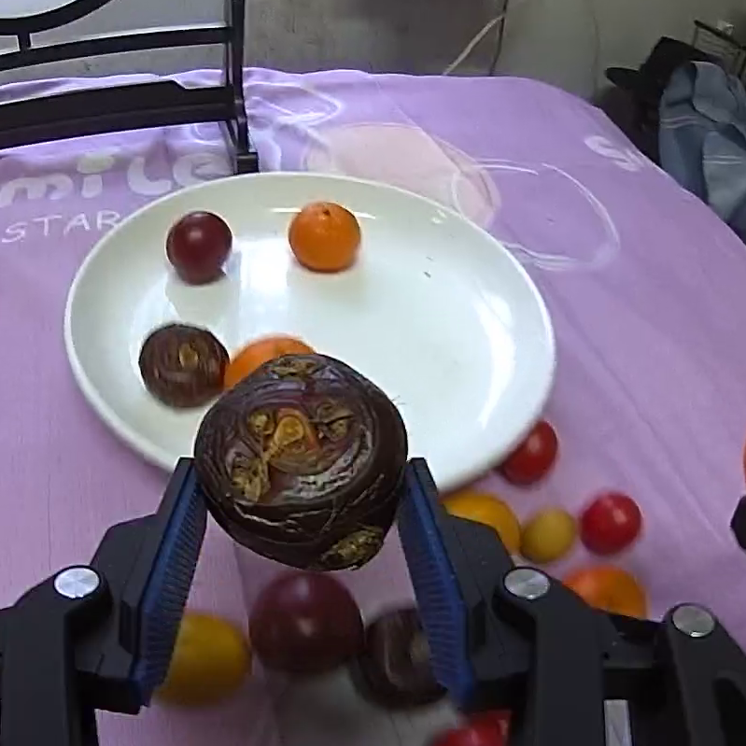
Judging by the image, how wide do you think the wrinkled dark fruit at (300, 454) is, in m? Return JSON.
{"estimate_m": 0.042}
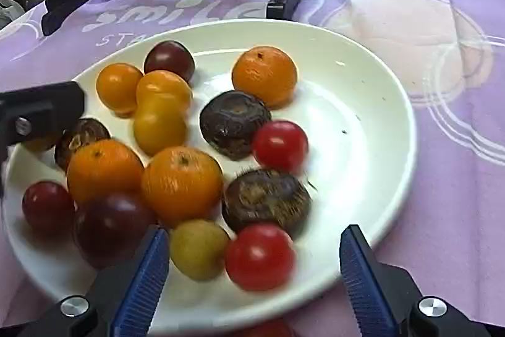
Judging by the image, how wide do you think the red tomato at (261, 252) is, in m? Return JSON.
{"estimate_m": 0.029}
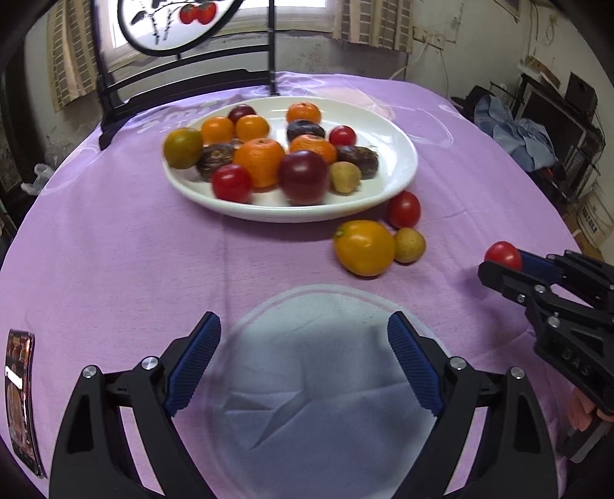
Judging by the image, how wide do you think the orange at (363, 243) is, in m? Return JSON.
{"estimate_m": 0.040}
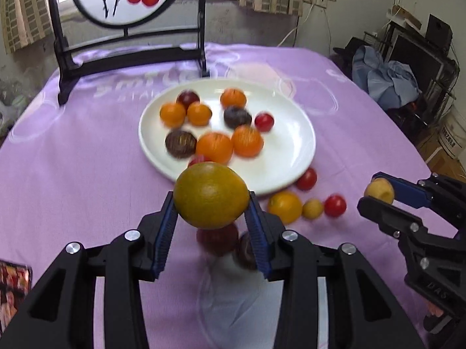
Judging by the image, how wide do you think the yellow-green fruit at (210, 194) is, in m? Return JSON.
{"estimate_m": 0.037}
